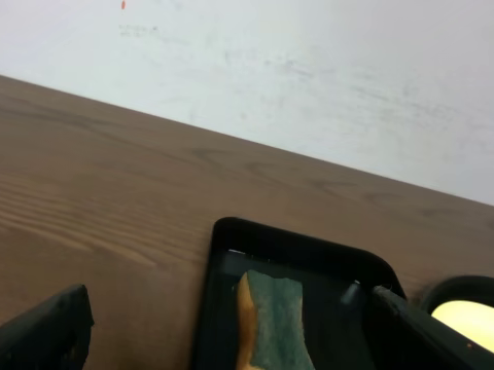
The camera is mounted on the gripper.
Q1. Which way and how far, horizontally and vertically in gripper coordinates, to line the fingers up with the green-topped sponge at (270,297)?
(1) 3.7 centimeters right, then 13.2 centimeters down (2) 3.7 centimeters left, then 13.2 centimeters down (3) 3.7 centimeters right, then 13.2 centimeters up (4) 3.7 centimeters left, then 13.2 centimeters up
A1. (1)

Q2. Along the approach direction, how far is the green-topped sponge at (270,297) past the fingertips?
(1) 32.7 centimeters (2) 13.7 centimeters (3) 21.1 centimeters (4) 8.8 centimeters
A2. (2)

